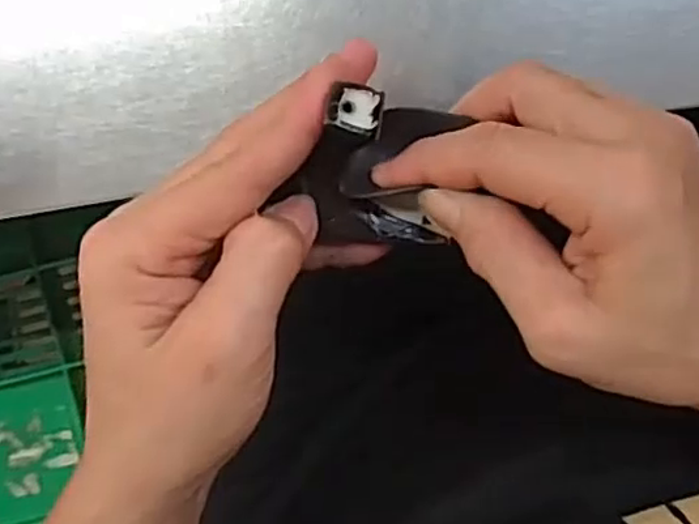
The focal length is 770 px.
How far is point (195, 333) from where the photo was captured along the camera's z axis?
0.23m

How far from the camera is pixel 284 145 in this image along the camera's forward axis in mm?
234

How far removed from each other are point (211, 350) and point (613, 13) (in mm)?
227

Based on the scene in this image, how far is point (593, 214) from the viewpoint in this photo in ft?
0.67

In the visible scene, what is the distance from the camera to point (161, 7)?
358 mm

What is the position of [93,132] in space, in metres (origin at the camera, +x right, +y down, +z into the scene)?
(-0.114, -0.062, 0.372)

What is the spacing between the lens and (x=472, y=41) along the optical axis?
34.0 cm

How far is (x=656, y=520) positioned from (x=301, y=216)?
0.14 metres

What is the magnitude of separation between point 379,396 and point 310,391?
35mm

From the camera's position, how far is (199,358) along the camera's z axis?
230mm

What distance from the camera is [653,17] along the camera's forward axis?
0.32 metres

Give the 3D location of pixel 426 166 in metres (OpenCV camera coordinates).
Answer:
(0.024, -0.030, 0.235)

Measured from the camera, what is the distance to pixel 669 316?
20.5cm

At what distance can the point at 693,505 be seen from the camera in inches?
8.76

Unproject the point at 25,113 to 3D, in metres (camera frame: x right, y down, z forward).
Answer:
(-0.145, -0.071, 0.377)
